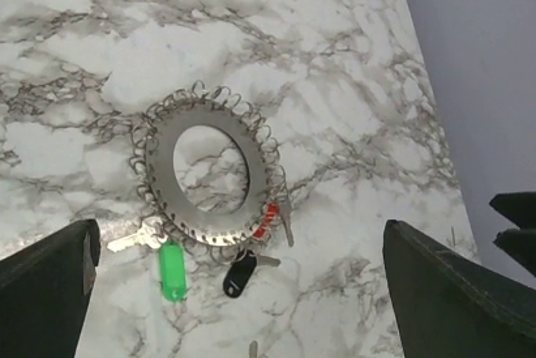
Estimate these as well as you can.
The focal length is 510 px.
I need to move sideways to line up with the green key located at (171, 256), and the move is 7 centimeters to the left.
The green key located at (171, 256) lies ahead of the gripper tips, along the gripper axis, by 13 centimeters.
